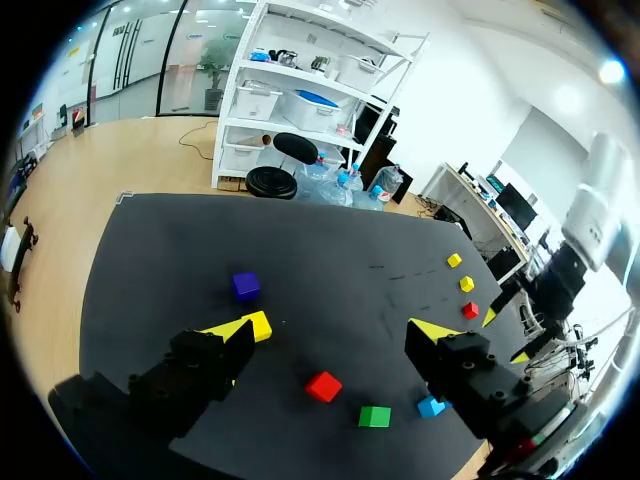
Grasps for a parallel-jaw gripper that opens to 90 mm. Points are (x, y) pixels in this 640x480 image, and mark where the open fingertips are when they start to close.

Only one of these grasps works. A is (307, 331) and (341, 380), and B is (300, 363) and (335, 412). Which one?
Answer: B

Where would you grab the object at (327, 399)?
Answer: [[304, 374], [334, 399]]

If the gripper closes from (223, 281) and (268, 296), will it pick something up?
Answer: Yes

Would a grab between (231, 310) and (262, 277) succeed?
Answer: Yes

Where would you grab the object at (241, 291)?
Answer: [[226, 295], [262, 286]]

